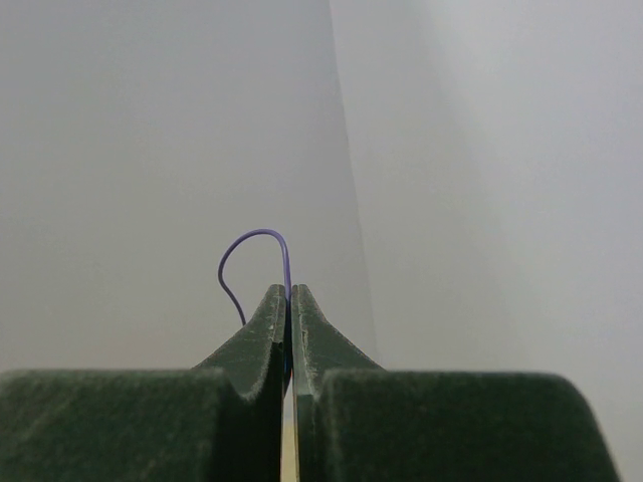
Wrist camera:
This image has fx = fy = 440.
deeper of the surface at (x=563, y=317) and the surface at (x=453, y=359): The surface at (x=453, y=359)
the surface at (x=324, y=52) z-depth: 677 mm
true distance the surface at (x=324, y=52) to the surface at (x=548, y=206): 435 mm
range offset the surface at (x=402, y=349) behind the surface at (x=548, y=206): 383 mm
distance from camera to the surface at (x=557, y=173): 370 mm
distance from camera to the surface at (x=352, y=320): 862 mm
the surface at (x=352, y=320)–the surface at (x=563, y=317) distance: 500 mm
